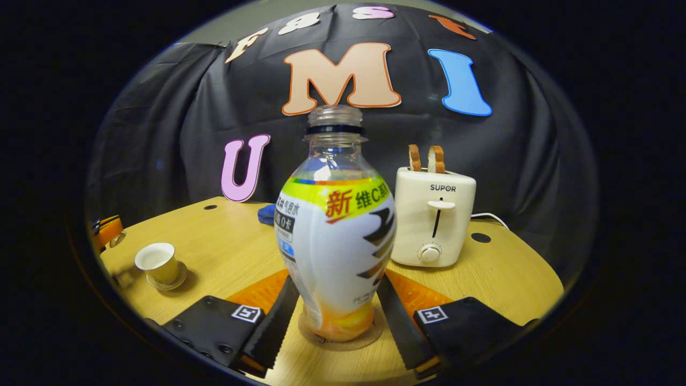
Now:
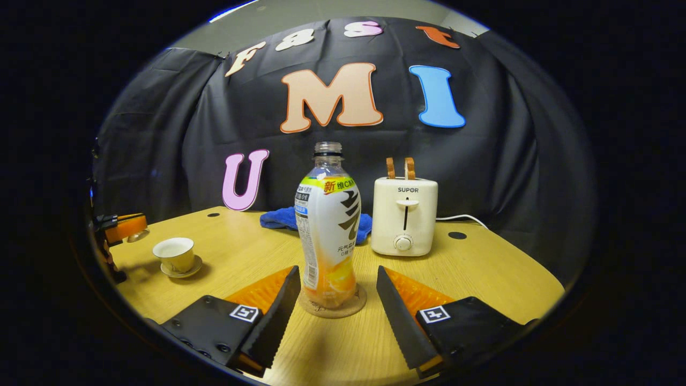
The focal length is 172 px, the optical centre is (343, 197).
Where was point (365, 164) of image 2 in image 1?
[380, 151]
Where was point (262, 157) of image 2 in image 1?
[262, 142]
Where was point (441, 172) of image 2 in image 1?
[466, 165]
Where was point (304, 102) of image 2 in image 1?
[309, 81]
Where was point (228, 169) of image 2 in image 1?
[226, 157]
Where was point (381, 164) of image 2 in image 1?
[400, 152]
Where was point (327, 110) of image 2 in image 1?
[335, 90]
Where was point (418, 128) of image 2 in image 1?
[441, 113]
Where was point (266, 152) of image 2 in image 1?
[266, 137]
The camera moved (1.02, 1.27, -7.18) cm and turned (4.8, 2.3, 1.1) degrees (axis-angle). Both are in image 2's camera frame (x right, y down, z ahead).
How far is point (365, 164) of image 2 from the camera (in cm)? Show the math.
Match in image 1: (380, 151)
Lens distortion: too large to triangulate
Depth ≈ 52.7 cm
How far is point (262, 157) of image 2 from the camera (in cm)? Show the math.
Match in image 1: (262, 142)
Lens distortion: too large to triangulate
Depth ≈ 62.0 cm
